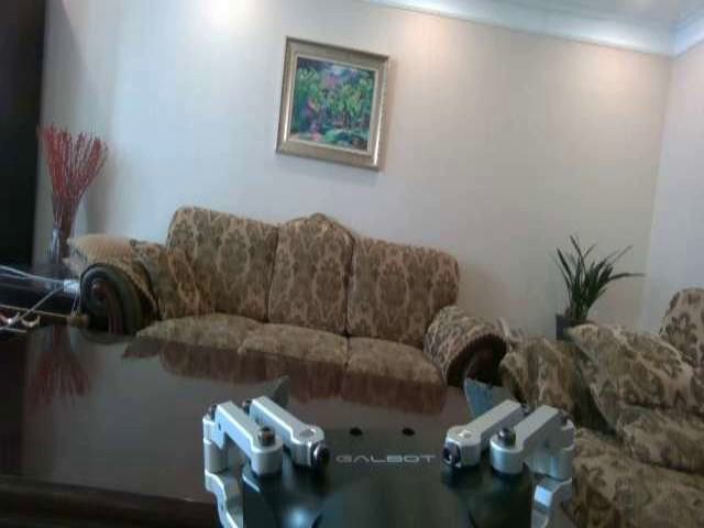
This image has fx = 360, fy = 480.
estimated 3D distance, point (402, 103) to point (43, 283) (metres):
2.52
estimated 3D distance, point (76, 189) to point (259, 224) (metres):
1.38
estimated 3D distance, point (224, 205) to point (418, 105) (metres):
1.61
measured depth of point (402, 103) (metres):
2.78
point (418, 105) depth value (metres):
2.78
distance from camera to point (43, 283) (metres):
2.09
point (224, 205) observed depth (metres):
2.78
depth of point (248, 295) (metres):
2.43
